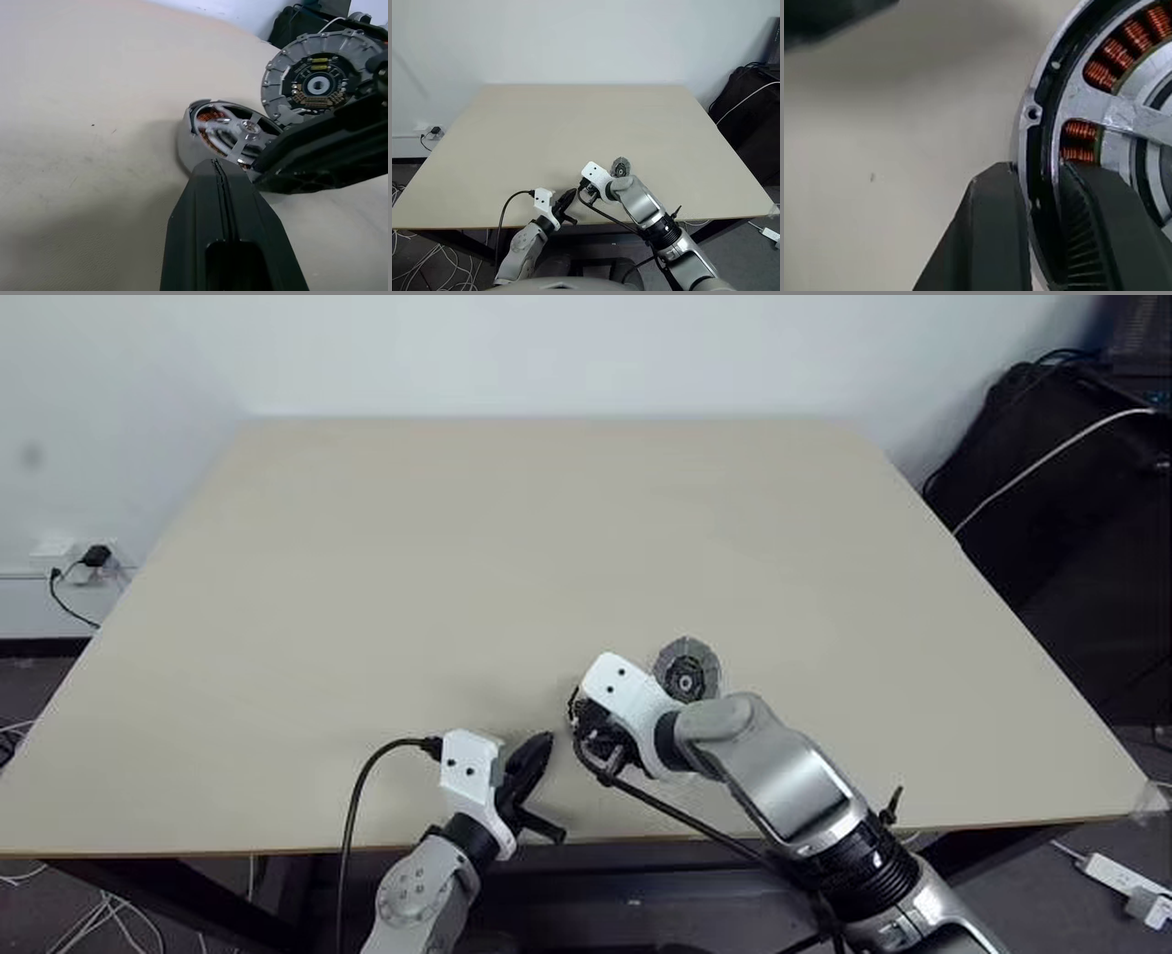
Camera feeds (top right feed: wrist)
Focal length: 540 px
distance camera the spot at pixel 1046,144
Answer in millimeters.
103 mm.
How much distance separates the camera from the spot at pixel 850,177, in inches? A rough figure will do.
5 in.
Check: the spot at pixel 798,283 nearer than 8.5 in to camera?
Yes.
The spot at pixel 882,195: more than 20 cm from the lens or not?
No.
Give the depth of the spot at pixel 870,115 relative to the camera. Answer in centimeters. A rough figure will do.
13 cm.
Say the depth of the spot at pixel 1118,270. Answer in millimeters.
65 mm.
